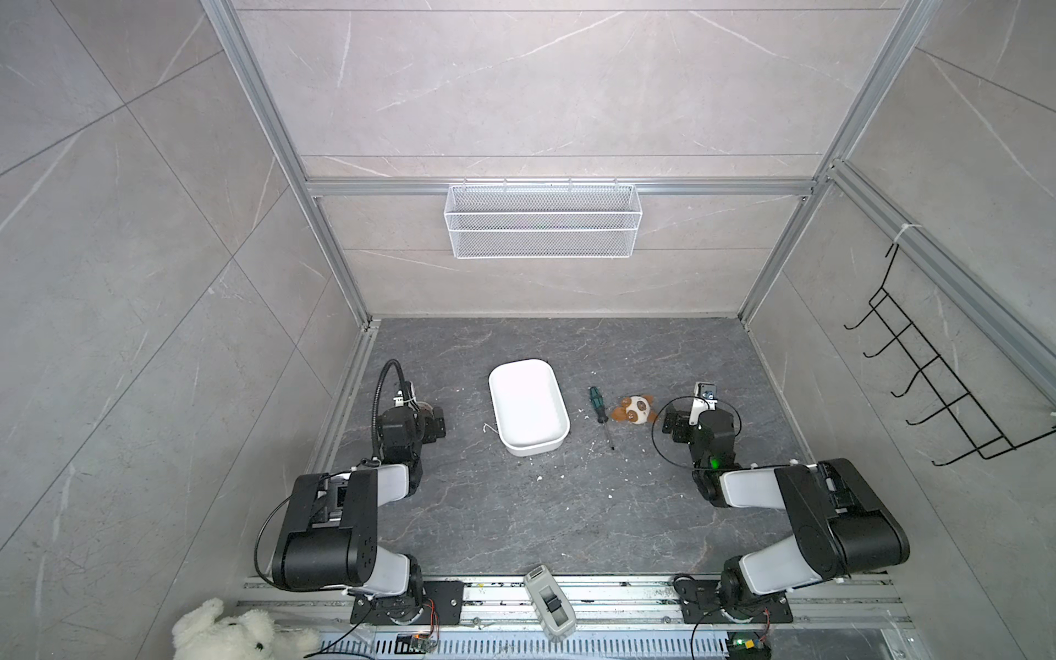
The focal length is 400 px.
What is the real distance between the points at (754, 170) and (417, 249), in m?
0.848
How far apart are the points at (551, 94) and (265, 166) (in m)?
0.605
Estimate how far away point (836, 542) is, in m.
0.442
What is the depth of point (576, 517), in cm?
85.4
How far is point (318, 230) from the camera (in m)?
0.992
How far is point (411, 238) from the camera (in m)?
1.047
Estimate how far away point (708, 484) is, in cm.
71.1
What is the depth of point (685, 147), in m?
0.879
